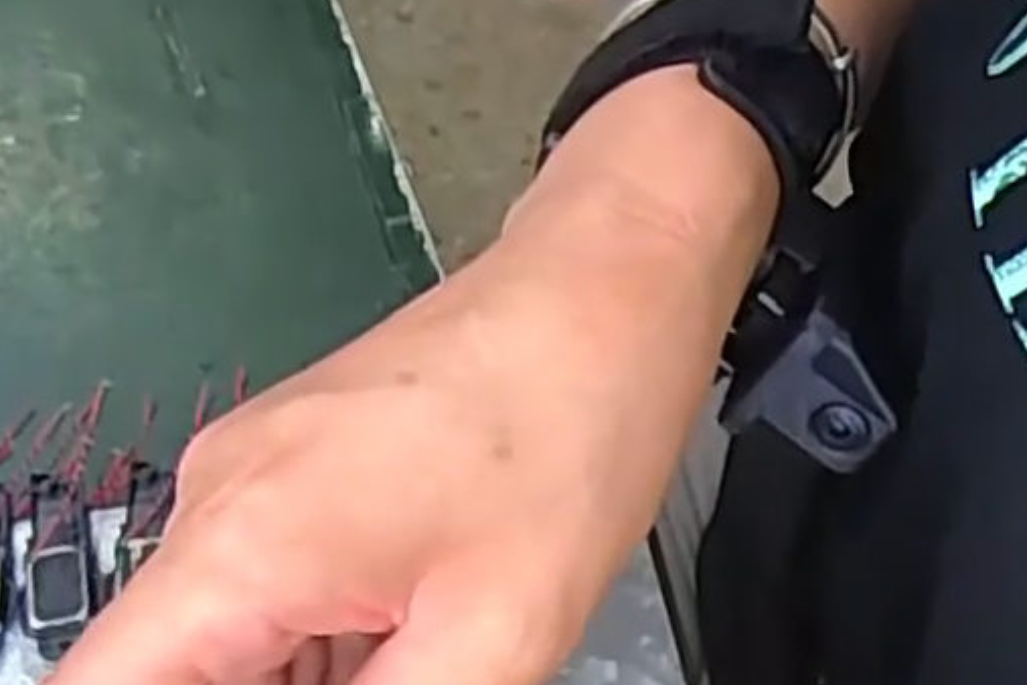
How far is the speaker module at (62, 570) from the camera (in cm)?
27.5
